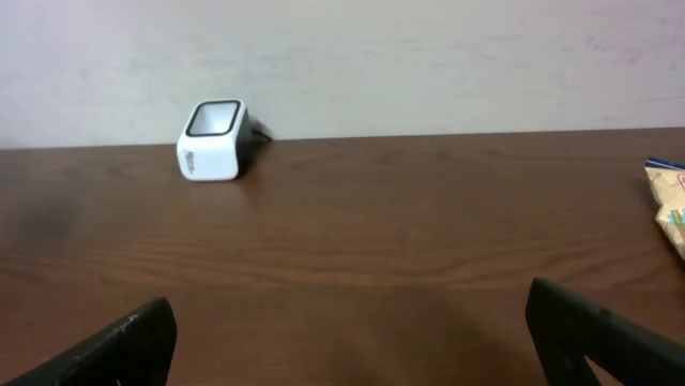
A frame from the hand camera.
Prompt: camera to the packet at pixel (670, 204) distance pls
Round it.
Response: approx. 36 centimeters

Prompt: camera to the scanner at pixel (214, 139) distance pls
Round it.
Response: approx. 49 centimeters

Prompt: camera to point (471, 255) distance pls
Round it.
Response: approx. 35 centimeters

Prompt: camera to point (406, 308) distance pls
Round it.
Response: approx. 30 centimeters

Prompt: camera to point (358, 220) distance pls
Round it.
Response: approx. 41 centimeters

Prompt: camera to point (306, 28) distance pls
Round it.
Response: approx. 53 centimeters

